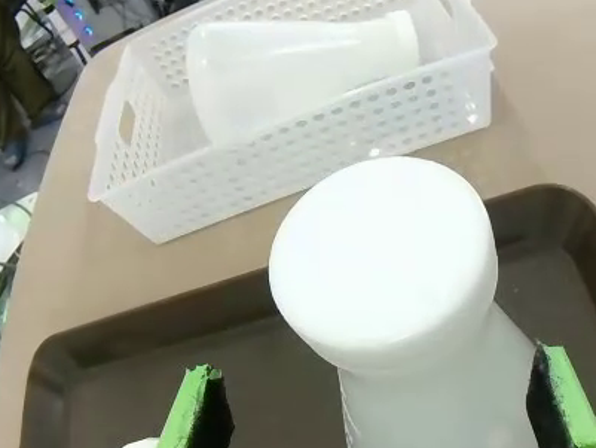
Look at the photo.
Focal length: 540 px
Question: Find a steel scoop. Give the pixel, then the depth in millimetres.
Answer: I don't see any steel scoop in this image.

Question: How far from the camera would you say the spot at [290, 84] is?
Answer: 393 millimeters

